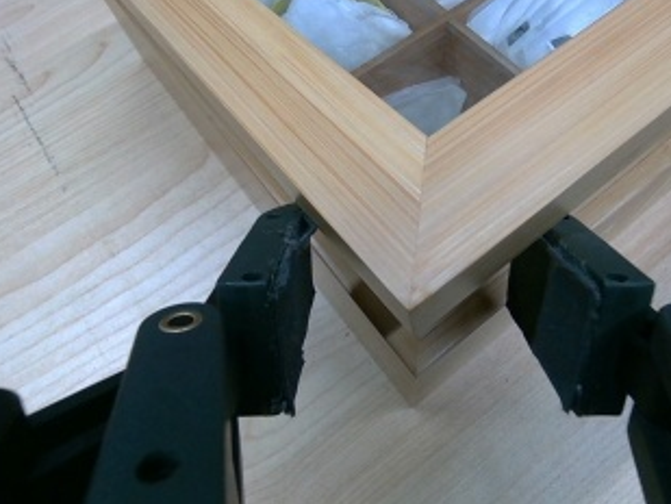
**Is the point at x=305, y=218 nearer to the camera than the point at x=611, y=276, or the other way round? Use a full sentence.**
Measured from the camera, the closer of the point at x=611, y=276 and the point at x=305, y=218 is the point at x=611, y=276.

**Can the camera see the box right now? Reply YES or NO.**
YES

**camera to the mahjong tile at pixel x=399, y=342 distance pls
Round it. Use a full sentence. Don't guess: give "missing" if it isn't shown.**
missing

